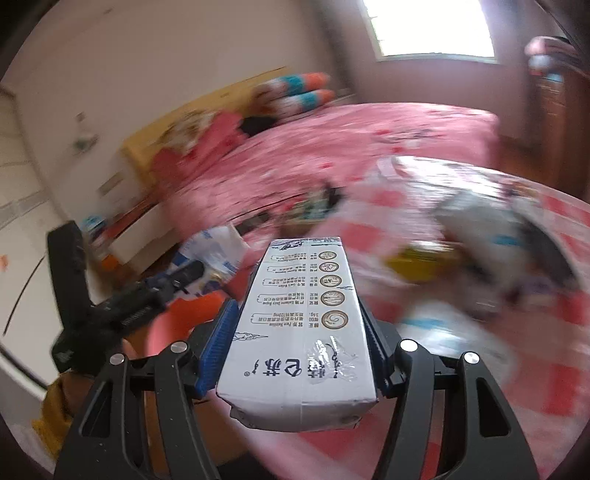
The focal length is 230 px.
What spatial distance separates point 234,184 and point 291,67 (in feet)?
7.08

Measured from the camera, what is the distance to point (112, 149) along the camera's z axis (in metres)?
1.35

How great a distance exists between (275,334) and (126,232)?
169.0 centimetres

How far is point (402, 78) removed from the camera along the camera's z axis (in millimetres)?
1890

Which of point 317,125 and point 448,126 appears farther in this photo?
point 317,125

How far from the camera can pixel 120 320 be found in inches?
4.79

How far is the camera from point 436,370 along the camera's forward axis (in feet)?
0.20

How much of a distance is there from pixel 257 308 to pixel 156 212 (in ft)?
5.37

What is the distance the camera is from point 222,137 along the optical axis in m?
1.49

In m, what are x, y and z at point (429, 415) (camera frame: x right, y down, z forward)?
(0.036, 0.046, 0.040)

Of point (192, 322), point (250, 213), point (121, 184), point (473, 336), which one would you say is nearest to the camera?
point (473, 336)

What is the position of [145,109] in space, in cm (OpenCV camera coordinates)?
(-134.2, -120.0, 141.0)

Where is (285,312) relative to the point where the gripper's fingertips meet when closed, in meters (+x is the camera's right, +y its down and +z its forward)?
(-0.006, -0.007, -0.031)

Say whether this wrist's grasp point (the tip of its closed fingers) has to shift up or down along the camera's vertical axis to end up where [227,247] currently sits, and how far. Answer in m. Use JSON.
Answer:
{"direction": "up", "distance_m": 0.034}

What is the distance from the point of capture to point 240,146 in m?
1.60

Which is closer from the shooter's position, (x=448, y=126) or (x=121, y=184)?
(x=448, y=126)

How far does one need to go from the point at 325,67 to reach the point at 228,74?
4.587ft

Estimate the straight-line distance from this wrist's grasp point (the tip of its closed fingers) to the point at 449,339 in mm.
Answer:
142

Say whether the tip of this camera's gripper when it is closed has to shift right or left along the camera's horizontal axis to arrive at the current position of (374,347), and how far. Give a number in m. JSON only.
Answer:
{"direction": "right", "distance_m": 0.029}

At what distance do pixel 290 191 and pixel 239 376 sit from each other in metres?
0.73

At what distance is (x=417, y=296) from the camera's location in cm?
22.2

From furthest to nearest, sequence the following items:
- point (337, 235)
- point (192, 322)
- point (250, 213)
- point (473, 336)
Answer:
point (250, 213) → point (192, 322) → point (337, 235) → point (473, 336)

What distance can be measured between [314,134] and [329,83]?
6.681ft

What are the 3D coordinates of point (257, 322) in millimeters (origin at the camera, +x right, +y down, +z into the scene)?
(-17, 33, 94)

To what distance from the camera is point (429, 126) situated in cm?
83.8

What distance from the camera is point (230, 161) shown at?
55.16 inches

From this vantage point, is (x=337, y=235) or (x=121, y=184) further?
(x=121, y=184)
